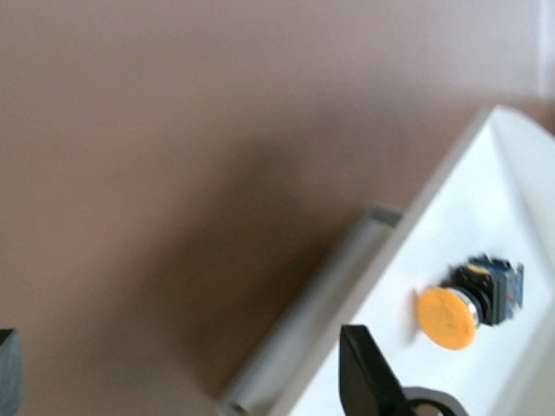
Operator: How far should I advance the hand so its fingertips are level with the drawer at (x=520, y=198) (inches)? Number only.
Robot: 12.6
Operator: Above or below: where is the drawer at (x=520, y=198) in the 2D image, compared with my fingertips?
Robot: above
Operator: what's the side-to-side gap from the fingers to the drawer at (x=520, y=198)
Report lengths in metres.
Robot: right by 0.283
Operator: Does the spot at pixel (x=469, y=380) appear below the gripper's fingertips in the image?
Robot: yes
